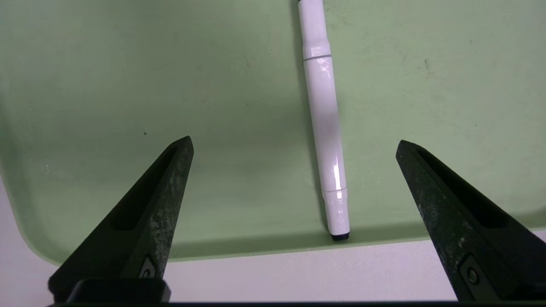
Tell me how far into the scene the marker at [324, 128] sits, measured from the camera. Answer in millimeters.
Around 166 millimeters.
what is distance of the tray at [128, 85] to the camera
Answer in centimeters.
Around 17.1 centimeters.
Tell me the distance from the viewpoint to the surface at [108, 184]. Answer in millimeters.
Around 184 millimeters.
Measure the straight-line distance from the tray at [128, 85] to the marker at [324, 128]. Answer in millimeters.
Around 125 millimeters.
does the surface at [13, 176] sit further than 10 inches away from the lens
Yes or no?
No.
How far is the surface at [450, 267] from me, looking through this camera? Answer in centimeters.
Around 8.7 centimeters.
